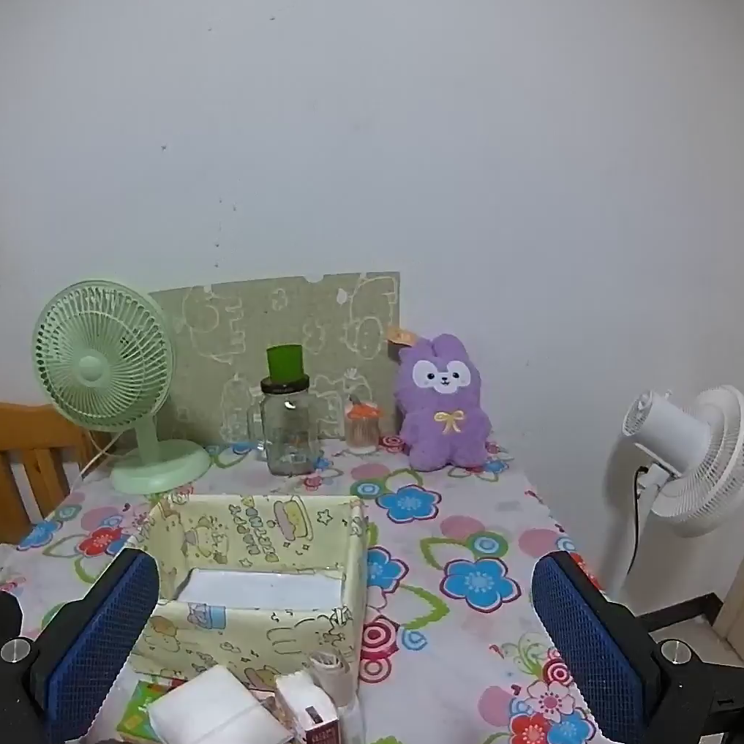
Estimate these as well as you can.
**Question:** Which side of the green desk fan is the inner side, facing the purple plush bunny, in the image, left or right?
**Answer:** right

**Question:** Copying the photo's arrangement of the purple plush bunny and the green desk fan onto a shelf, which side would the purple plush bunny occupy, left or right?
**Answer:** right

